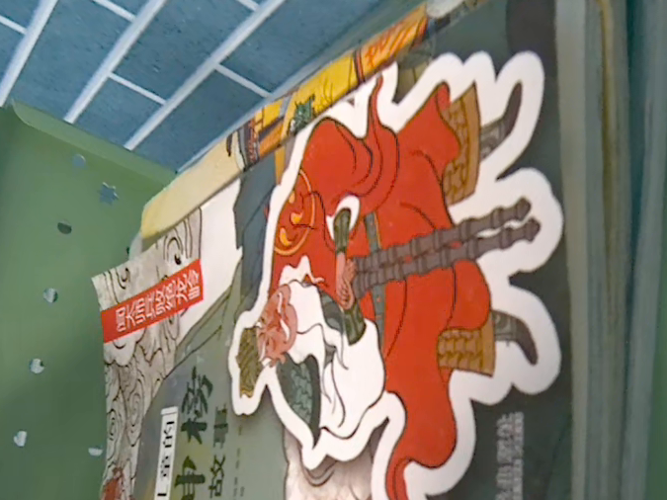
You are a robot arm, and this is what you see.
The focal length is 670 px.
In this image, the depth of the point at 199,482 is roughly 20.8cm.
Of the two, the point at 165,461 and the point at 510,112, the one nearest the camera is the point at 510,112.
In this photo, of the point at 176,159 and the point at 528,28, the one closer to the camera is the point at 528,28.
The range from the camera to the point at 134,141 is 54.3cm.
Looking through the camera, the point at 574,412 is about 10.3cm away.
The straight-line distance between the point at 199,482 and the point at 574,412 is 14.1cm.
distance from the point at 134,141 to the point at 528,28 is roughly 45.1cm
